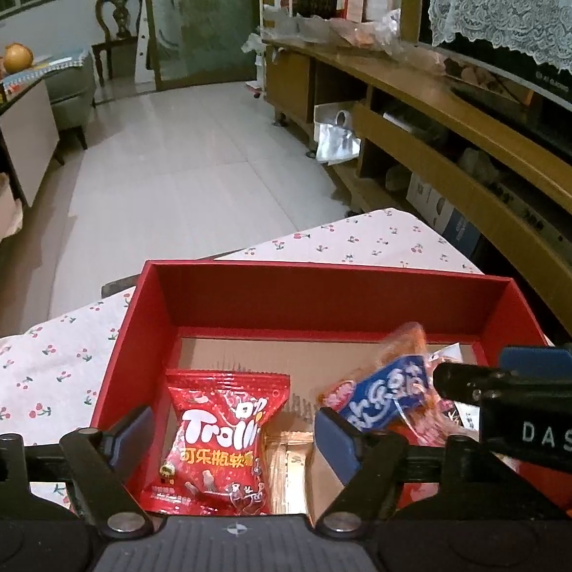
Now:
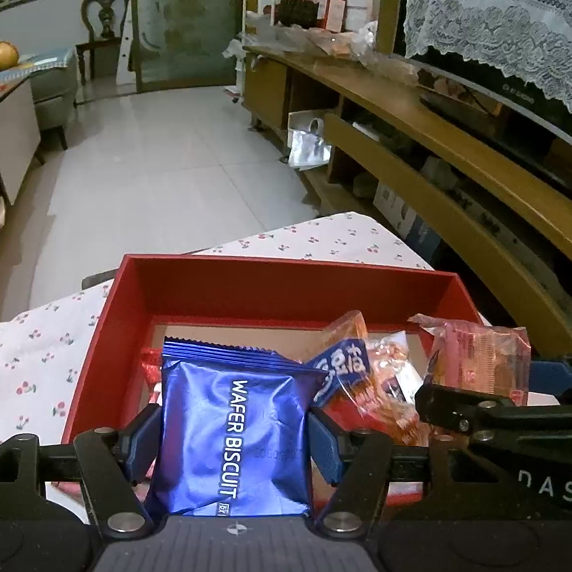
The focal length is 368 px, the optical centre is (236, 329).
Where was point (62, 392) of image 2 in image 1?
[79, 415]
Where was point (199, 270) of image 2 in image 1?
[232, 277]
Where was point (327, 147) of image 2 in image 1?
[356, 140]
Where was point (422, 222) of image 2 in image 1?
[460, 218]
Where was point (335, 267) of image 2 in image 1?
[386, 273]
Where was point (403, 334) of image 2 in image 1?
[457, 346]
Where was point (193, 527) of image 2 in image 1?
on the gripper
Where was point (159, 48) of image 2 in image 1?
[177, 45]
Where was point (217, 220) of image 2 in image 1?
[244, 218]
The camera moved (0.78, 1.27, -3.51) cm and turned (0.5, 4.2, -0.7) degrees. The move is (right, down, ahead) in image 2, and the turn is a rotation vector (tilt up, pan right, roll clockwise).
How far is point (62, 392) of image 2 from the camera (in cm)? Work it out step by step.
In image 1: (79, 415)
Lens distortion: too large to triangulate
Estimated depth ≈ 27.3 cm
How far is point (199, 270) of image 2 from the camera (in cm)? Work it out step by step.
In image 1: (232, 277)
Lens distortion: small
Corrected for the turn = (232, 277) rotated by (-0.5, -4.2, 0.7) degrees = (206, 280)
Disparity in y = 280 - 270 = 10 px
Pixels from centre = 280 - 329 = -49 px
Depth = (focal length * move down - pixels from centre * move ahead) / disparity = (368 * 1.27 - (-49) * (-3.51)) / 10 = (467.36 - 171.99) / 10 = 295.37 / 10 = 29.5 cm
